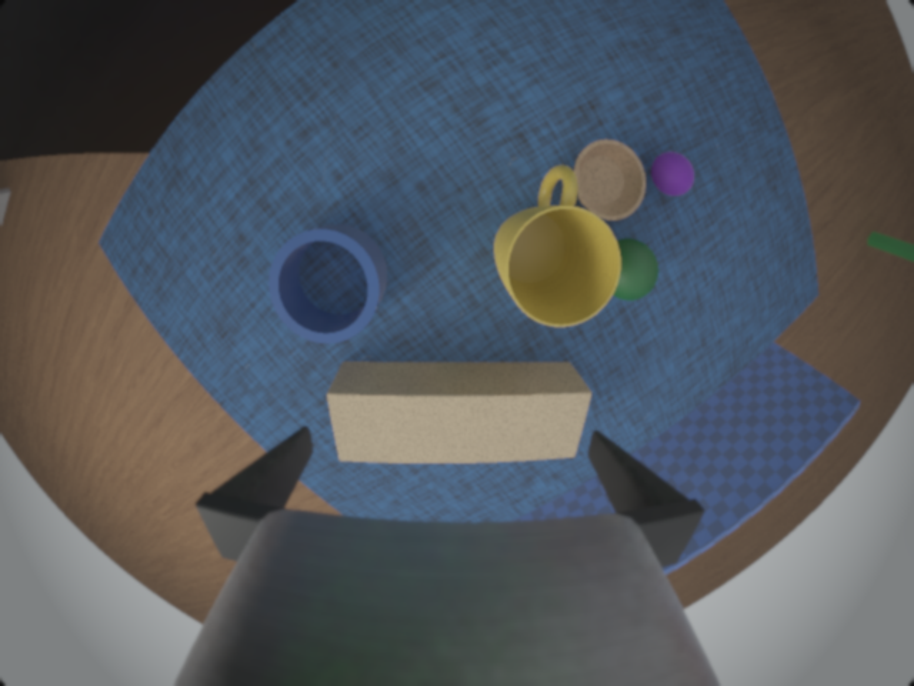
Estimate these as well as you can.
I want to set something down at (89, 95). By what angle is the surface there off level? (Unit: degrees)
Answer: 90°
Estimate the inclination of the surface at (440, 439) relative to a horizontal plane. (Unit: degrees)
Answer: 0°
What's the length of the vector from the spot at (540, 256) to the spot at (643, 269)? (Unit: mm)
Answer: 92 millimeters
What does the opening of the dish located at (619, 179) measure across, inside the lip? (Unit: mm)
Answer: 65 millimeters
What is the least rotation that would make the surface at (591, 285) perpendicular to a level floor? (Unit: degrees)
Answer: 3°
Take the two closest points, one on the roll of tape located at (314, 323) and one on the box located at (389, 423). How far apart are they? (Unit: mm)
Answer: 40 millimeters
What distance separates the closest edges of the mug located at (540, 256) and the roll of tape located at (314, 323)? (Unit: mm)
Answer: 91 millimeters
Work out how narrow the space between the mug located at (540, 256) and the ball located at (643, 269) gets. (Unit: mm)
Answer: 23 millimeters
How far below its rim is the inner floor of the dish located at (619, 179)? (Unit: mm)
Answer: 19 millimeters
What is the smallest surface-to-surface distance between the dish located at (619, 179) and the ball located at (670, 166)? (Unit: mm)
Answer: 12 millimeters
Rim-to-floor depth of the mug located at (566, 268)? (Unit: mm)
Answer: 90 millimeters
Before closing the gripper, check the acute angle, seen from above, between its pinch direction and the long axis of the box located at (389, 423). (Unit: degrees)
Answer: 1°
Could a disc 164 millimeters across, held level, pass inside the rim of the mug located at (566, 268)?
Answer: no
